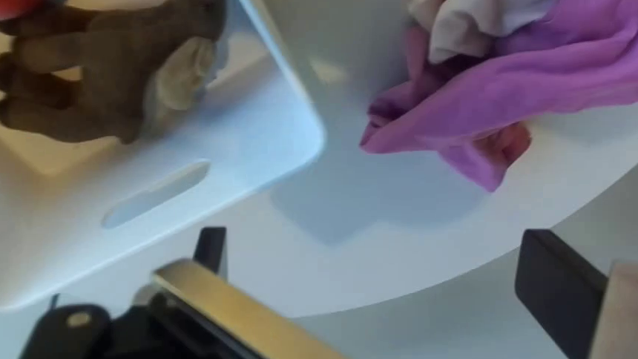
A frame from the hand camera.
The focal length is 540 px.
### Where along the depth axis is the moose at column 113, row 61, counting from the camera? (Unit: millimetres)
379 mm

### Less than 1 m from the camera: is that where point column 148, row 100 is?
Yes

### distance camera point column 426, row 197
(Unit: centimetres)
59.9 cm

